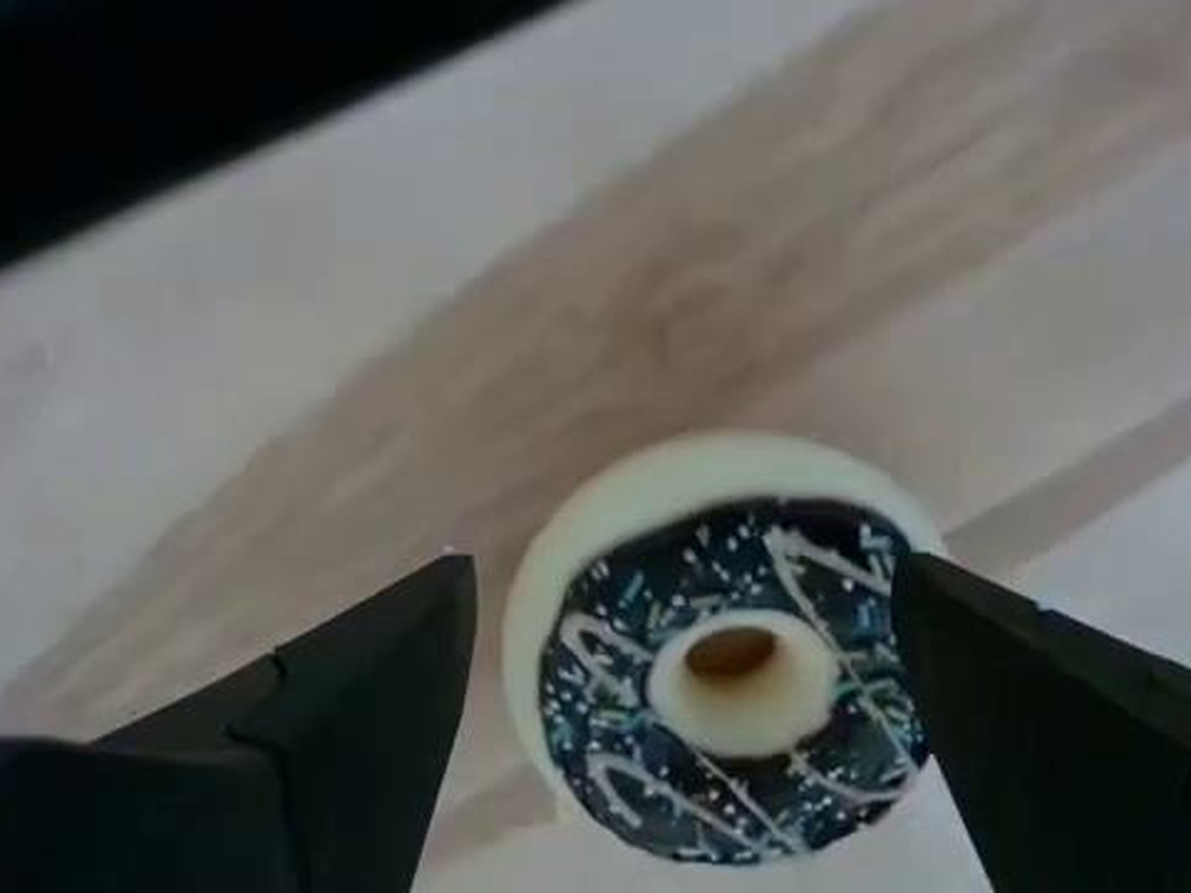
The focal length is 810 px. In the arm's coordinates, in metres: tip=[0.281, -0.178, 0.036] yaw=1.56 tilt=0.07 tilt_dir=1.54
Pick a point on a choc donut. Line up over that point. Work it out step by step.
Choc donut: at (730, 651)
Going straight down, the gripper lands at: (677, 542)
Error right in the picture ≈ 0.010 m
Error up in the picture ≈ -0.026 m
Picture right, in the arm's axes = (cos(yaw), sin(yaw)) = (cos(1.56), sin(1.56)) = (0.011, 1.000)
Picture up, in the arm's axes = (-sin(yaw), cos(yaw)) = (-1.000, 0.011)
Move = error right × picture right + error up × picture up = 0.010 × (0.011, 1.000) + (-0.026) × (-1.000, 0.011) = (0.026, 0.010) m
Goal = tip + move = (0.281, -0.178) + (0.026, 0.010) = (0.307, -0.168) m
Distance to move = √(0.026² + 0.010²) = 0.028 m
Lined up before moving (within 0.02 m)? 0.028 ≥ 0.02, so no
